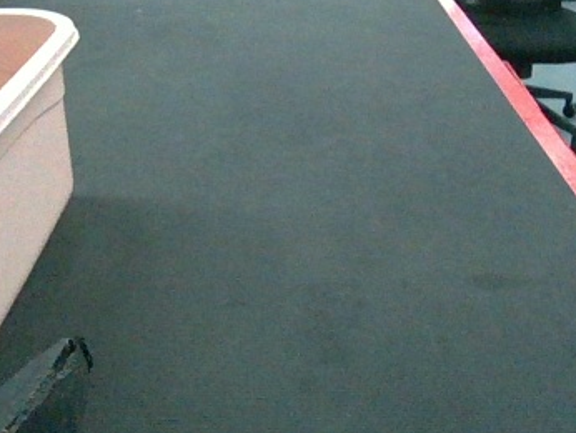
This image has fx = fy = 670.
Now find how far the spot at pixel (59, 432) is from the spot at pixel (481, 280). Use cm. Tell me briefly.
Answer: Roughly 40.8 centimeters in a straight line.
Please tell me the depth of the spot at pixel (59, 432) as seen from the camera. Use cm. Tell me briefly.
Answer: It's 9.4 centimeters away.
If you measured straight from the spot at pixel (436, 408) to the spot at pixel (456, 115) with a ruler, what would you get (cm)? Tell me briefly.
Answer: Just about 42.4 centimeters.
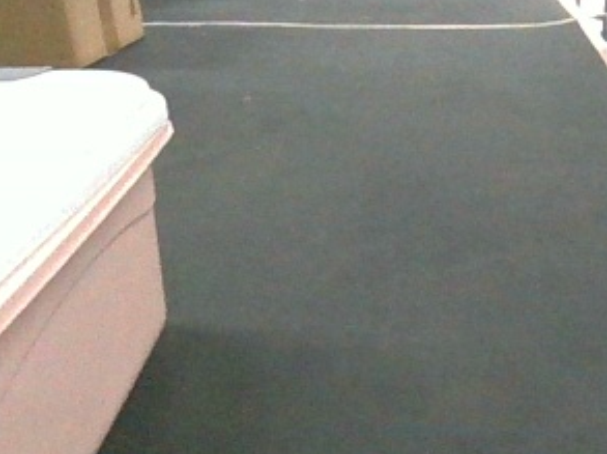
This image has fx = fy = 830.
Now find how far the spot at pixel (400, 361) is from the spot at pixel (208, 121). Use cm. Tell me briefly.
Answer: Roughly 58.0 centimeters in a straight line.
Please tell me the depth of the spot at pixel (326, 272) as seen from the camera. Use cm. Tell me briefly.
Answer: It's 64.9 centimeters away.
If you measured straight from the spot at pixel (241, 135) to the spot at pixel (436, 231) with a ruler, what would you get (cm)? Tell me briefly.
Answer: Just about 33.9 centimeters.
